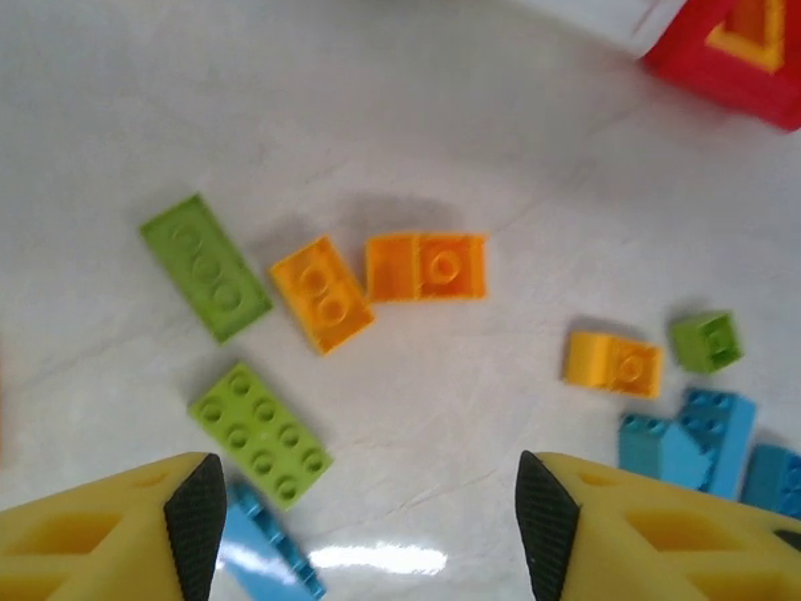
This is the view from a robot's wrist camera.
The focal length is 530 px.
From the camera's spot, on which side of the green brick at x=185, y=240 should I tell someone to look for the small blue brick at x=655, y=448, right or left?
Answer: Right
Starting from the middle of the photo, should the arm slide right or left to avoid the small blue brick at x=655, y=448?
Answer: Left
Rotate this image 180 degrees: would the small blue brick at x=655, y=448 then appear lower than the green brick at x=185, y=240?
Answer: No
Which side of the green brick at x=185, y=240 is its far side from the gripper, left or right, as the camera sees it?
Answer: Left
